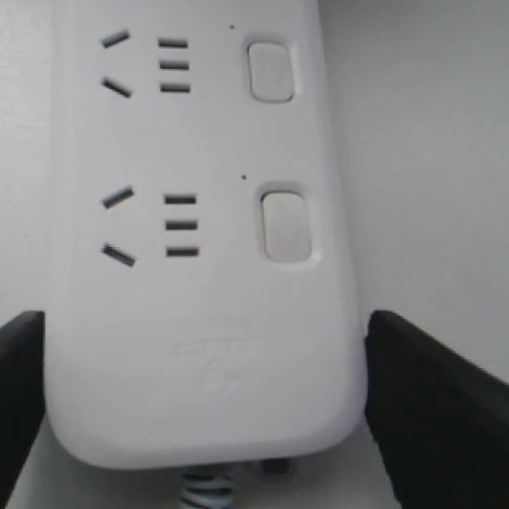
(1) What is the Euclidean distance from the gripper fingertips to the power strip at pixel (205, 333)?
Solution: around 1.1 cm
